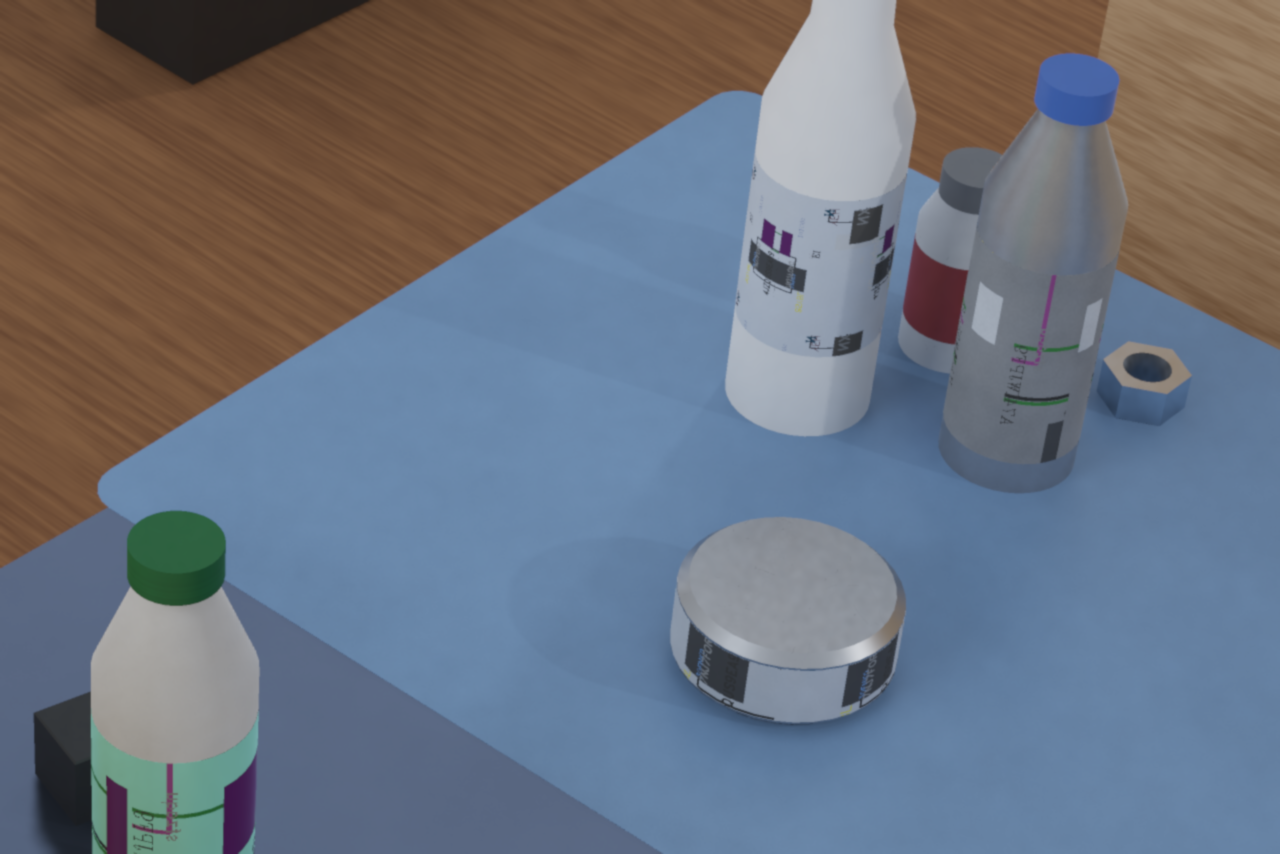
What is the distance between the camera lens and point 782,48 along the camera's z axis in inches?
115.24

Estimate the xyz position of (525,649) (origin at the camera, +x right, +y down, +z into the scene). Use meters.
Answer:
(-0.042, 0.083, 1.286)

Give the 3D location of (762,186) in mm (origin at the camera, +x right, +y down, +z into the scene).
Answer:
(48, -94, 1349)

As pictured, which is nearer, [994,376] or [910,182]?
[994,376]

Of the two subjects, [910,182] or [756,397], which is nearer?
[756,397]

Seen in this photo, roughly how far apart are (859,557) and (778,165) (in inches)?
6.25

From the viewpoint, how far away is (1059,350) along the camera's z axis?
134.4 cm

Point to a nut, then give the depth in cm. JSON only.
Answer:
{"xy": [1144, 383], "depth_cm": 142.4}

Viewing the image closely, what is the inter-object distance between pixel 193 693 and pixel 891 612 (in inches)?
12.00

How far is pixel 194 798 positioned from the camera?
1.09 metres

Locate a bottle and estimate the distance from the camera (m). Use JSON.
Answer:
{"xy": [174, 702], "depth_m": 1.066}

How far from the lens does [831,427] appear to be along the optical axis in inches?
55.29

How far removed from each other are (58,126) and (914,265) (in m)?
1.43

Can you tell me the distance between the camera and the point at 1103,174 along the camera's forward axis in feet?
4.30

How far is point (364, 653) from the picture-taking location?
127.6 centimetres

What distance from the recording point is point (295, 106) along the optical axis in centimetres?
278.9

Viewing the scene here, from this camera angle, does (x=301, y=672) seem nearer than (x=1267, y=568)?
Yes

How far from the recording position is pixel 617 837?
121.2 cm

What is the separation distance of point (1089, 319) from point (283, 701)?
13.61 inches
